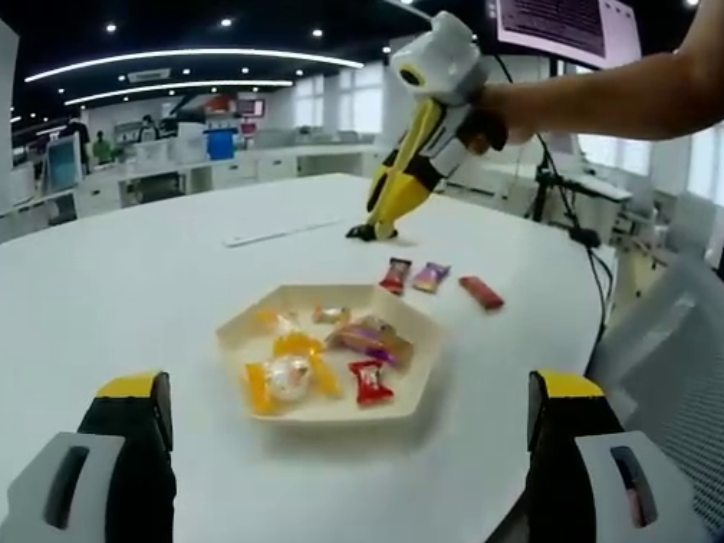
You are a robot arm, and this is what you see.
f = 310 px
depth of the surface at [385, 282]
[1] 159 centimetres [2] 23 centimetres [3] 83 centimetres [4] 43 centimetres
4
depth of the surface at [217, 483]
[1] 16 centimetres [2] 11 centimetres
1
depth of the surface at [300, 359]
[1] 25 centimetres [2] 78 centimetres [3] 44 centimetres
1
depth of the surface at [519, 252]
[1] 58 centimetres [2] 285 centimetres [3] 98 centimetres [4] 167 centimetres
1
depth of the surface at [277, 479]
[1] 83 centimetres [2] 49 centimetres [3] 29 centimetres [4] 17 centimetres
4
